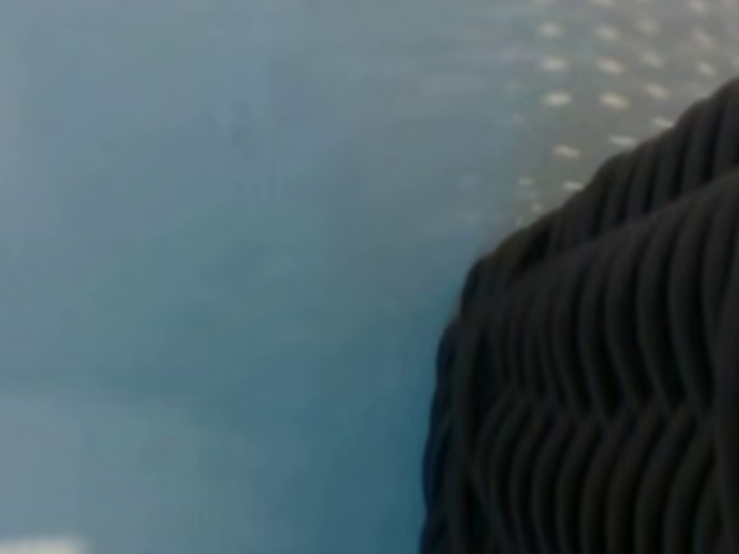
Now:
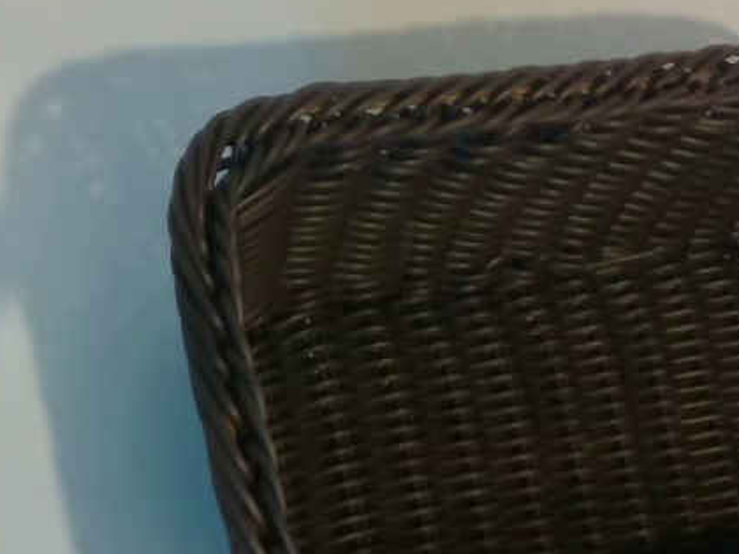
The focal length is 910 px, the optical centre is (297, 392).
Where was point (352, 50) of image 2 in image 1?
out of view
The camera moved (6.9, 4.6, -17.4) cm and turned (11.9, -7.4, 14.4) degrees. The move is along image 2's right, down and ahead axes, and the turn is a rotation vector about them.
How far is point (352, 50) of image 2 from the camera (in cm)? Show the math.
In image 1: out of view, so can't triangulate
Depth ~ 28.7 cm
